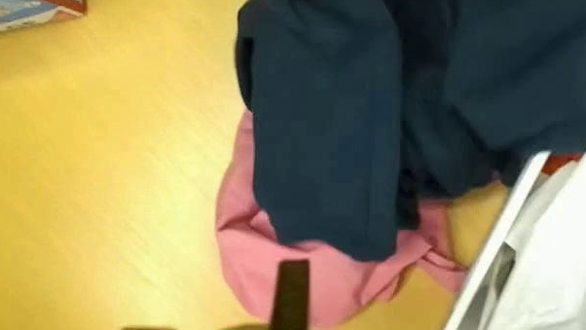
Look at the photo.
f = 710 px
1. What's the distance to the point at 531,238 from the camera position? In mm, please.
It's 348 millimeters away.
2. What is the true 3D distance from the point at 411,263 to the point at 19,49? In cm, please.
Around 36.5 centimeters, point to point.
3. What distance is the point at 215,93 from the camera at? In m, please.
Close to 0.572 meters.
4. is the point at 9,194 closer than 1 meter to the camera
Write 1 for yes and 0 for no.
1
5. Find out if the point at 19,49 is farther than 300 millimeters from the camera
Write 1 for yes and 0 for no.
1
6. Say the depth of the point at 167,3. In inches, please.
It's about 22.8 inches away.
